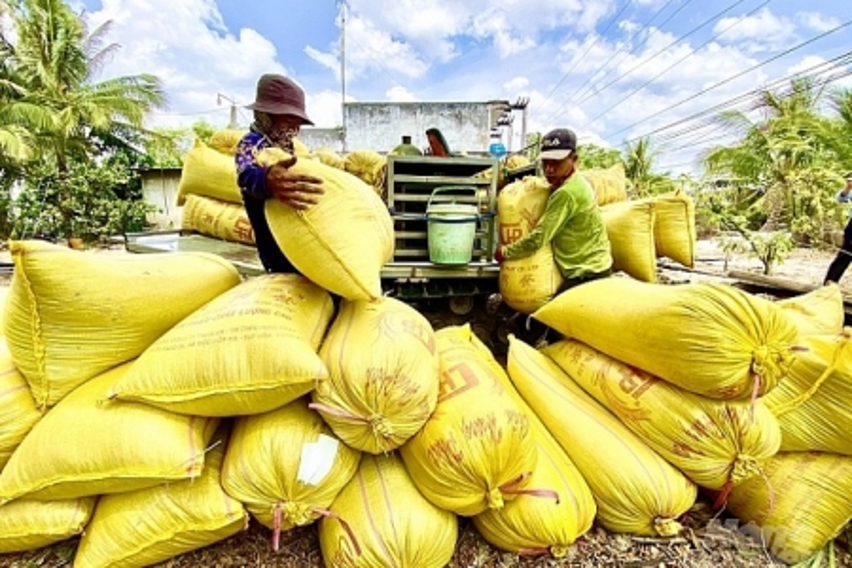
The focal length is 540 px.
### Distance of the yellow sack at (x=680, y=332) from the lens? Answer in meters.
1.86m.

